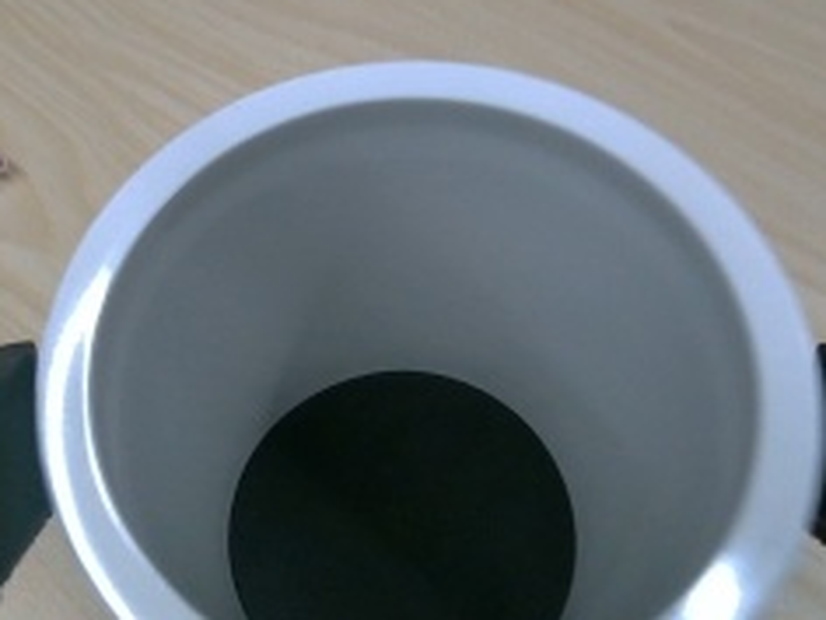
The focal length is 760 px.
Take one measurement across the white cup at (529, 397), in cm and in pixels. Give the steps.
Physical size ≈ 7.6 cm
Opposite edges: (40, 397), (820, 397)
Size in pixels = 820 - 40 = 780 px
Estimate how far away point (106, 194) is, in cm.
22.1
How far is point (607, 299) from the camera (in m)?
0.098
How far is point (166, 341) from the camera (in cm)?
9.4
